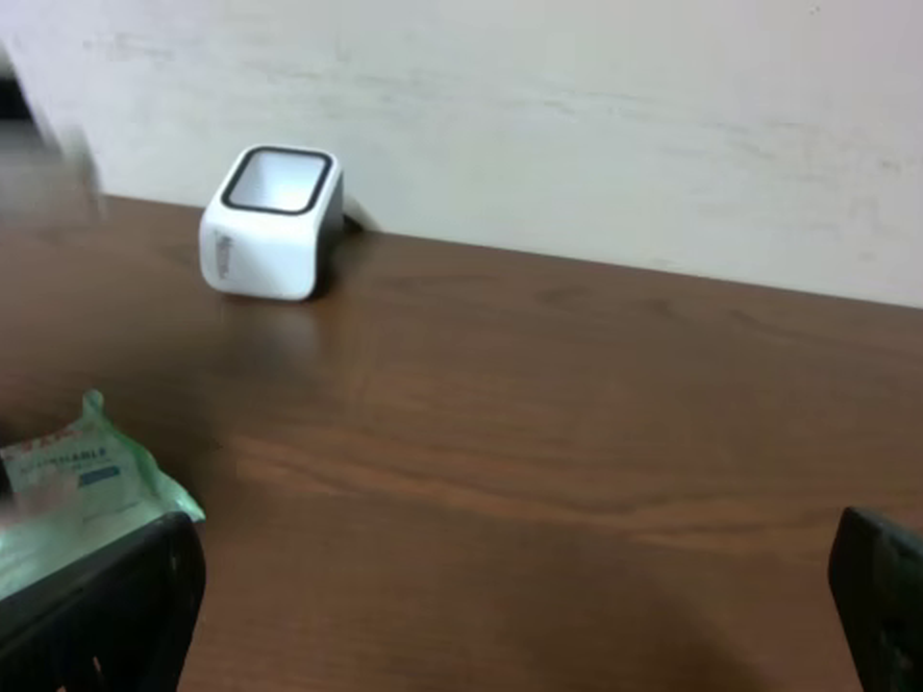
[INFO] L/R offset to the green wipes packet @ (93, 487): 0.178 meters to the left
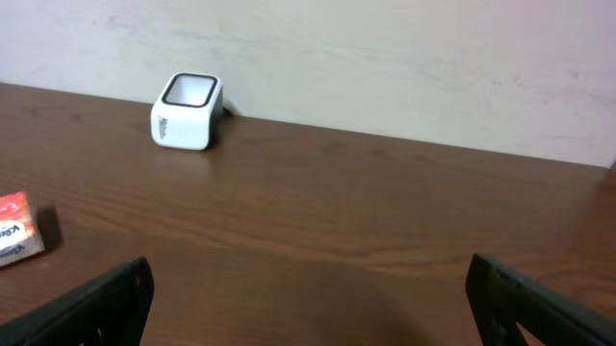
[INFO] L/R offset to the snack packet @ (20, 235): 0.246 meters to the left
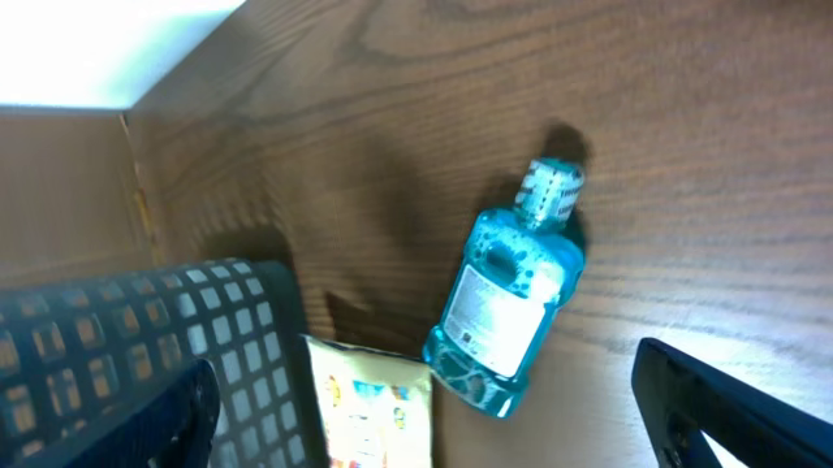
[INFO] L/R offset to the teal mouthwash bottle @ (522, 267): 0.064 meters to the right
